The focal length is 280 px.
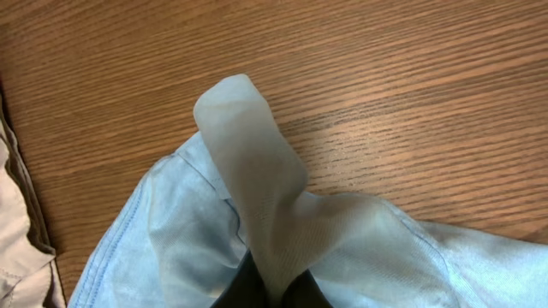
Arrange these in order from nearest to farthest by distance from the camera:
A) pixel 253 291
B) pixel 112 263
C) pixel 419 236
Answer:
pixel 253 291 → pixel 419 236 → pixel 112 263

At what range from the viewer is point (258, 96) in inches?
6.94

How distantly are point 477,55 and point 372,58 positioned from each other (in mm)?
63

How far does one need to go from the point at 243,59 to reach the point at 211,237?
11.9cm

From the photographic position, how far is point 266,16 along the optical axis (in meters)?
0.185

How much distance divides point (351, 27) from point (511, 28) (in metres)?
0.096

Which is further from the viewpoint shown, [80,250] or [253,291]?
[80,250]

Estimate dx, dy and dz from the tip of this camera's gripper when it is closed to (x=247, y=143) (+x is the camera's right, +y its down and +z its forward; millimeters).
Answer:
(-16, -41, 78)

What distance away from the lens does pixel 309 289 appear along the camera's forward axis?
61 millimetres

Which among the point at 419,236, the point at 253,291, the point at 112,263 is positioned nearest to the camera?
the point at 253,291

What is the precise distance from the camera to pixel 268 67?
18.3cm

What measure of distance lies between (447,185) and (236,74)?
0.150 metres

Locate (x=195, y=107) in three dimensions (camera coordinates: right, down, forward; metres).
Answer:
(-0.051, -0.030, 0.179)

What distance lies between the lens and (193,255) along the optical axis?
0.179 m

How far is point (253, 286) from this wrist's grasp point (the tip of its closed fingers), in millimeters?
33

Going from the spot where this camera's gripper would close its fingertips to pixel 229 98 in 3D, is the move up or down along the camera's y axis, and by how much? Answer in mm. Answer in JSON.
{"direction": "up", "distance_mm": 69}

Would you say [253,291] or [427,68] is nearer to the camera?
[253,291]

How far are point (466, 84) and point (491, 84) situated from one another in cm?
1.4

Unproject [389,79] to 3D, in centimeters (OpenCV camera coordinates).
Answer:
(7.2, -4.7, 17.5)

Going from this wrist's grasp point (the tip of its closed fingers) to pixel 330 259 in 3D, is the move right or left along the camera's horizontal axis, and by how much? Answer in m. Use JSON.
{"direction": "right", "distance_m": 0.034}

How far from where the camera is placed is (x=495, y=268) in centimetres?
15.7

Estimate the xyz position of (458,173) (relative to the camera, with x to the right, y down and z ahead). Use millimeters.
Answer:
(112, 11, 168)

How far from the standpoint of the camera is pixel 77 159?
0.196 m

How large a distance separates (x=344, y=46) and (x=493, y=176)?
0.121 meters

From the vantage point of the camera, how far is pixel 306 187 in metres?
0.176

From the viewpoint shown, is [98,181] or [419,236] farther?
[98,181]

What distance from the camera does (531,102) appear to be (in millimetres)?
165
